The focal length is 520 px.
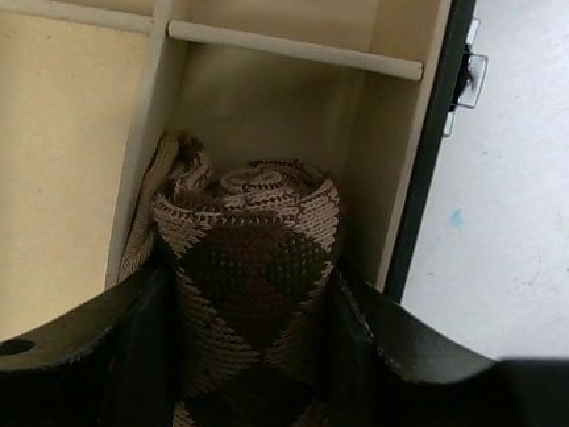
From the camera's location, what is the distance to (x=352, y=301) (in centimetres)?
10.4

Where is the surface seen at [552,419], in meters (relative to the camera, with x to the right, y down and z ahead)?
(0.017, 0.013, 0.032)

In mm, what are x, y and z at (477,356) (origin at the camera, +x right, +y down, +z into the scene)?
(28, 20, 75)

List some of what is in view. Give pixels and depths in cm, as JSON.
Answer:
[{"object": "rolled tan-and-brown argyle sock", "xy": [248, 284], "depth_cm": 11.2}, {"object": "wooden box", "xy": [406, 168], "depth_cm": 11.9}]

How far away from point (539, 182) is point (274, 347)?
0.12 metres

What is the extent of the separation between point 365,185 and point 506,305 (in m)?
0.09

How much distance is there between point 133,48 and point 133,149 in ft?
0.15

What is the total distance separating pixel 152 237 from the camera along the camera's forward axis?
0.406 ft

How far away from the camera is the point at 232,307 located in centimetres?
11.3

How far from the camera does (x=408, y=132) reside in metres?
0.12

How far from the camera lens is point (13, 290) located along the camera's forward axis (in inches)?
6.45

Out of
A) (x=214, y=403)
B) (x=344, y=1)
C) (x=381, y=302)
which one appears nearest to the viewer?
(x=381, y=302)

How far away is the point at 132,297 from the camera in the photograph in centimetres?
10.0

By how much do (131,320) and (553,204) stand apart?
0.16 metres

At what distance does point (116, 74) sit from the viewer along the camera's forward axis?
0.479 feet

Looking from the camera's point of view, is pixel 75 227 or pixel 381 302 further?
pixel 75 227

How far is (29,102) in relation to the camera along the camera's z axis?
5.69 inches

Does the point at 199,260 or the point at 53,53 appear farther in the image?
the point at 53,53
